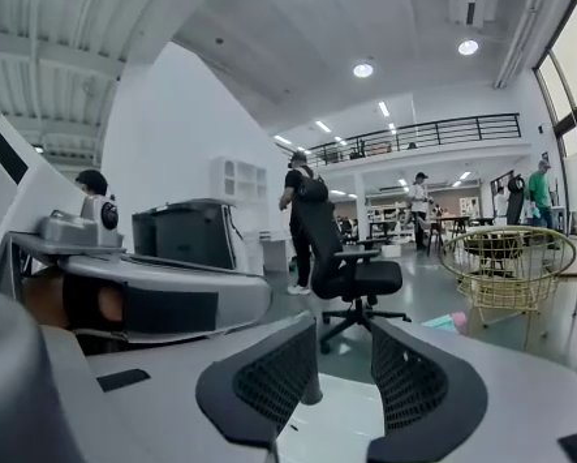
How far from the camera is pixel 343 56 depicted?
4.022m

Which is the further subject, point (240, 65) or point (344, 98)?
point (344, 98)

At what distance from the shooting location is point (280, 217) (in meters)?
3.629

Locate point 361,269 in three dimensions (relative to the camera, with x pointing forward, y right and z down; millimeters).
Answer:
(1169, 454, 245)

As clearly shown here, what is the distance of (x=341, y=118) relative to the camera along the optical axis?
6.182 metres

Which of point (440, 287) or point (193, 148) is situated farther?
point (193, 148)

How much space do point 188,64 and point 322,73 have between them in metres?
4.093

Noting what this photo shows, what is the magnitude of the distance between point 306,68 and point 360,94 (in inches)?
70.81

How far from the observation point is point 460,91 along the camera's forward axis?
3423mm

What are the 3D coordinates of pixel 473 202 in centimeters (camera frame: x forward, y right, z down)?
(490.6, 640.5, -99.1)

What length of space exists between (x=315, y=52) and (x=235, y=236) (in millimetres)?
5317

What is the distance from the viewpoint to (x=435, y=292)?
4.935 ft

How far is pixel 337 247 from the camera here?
125.1 cm

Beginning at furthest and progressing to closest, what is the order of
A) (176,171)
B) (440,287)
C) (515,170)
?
(515,170)
(176,171)
(440,287)

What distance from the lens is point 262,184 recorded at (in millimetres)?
3286

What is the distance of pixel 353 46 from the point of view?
3.621 m

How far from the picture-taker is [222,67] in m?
4.600

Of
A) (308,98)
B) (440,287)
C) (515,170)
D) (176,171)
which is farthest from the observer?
(308,98)

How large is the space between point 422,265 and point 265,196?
279.2 cm

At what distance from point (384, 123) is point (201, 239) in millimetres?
7370

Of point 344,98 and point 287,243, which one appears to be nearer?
point 287,243

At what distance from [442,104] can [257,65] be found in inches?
214.84

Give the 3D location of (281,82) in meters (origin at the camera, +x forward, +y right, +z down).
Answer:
(5.219, -0.406, -4.521)
